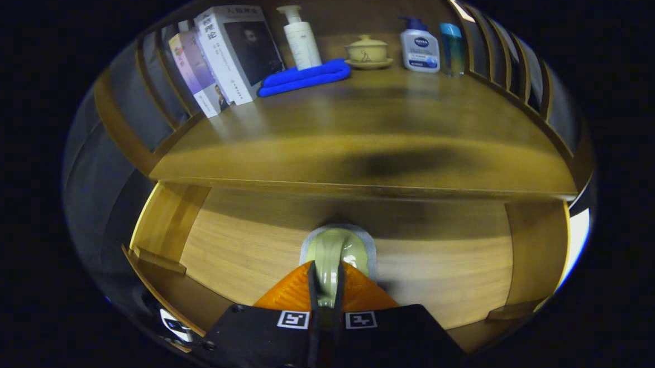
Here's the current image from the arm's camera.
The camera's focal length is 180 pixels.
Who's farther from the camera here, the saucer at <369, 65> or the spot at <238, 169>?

The farther one is the saucer at <369, 65>.

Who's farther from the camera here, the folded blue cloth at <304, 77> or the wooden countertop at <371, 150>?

The farther one is the folded blue cloth.

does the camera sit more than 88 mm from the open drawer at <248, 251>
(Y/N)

Y

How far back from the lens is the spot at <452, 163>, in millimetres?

84 mm from the camera.

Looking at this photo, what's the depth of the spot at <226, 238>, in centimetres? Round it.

That's 23 cm.

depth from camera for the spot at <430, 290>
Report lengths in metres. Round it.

About 0.14 m.

